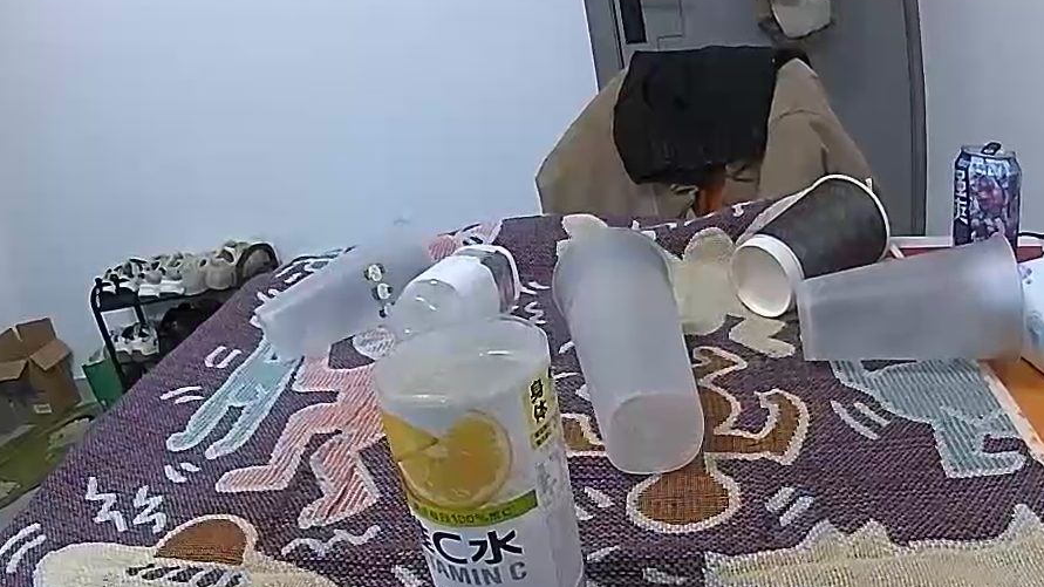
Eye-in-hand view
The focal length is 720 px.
Input: The frosted cup at [616, 301] is how far from the camera? Round it.
Output: 44 cm.
Input: Hey, how wide's the frosted cup at [616, 301]? Round it.
Output: 6 cm.
Input: Which one is closer up, the bottle at [468, 396] or the black paper cup at [832, 226]?
Output: The bottle.
